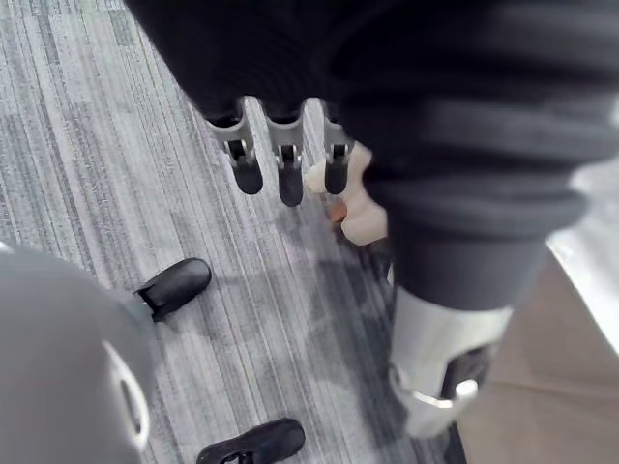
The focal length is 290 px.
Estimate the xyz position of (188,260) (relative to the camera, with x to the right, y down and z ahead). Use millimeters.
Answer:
(-242, 38, 545)

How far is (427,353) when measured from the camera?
0.077m

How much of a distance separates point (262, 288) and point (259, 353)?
0.410 ft

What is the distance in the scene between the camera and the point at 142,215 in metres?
0.545

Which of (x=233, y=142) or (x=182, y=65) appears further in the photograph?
(x=233, y=142)

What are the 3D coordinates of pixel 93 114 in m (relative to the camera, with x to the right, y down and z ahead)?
(-0.418, -0.234, 0.544)

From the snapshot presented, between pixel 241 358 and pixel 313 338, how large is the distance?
0.147 m

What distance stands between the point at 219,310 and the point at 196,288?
0.204 ft

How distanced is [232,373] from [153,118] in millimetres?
517

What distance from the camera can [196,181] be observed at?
583mm

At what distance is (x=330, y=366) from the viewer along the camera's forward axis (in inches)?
23.89

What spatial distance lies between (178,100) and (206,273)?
14.02 inches

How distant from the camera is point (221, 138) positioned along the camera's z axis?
136mm

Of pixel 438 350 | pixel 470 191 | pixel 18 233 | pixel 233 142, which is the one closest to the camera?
pixel 470 191

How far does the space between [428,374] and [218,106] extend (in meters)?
0.105

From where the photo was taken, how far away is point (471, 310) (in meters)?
0.067

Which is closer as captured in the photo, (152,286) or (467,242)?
(467,242)

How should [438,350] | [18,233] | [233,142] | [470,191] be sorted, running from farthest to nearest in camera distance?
[18,233] → [233,142] → [438,350] → [470,191]

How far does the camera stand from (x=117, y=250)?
1.718 ft

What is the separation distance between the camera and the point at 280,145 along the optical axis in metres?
0.154

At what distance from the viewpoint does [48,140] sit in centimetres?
51.6

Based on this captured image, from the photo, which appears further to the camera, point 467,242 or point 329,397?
point 329,397

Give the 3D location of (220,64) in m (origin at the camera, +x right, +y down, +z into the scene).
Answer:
(-0.025, -0.045, 0.075)
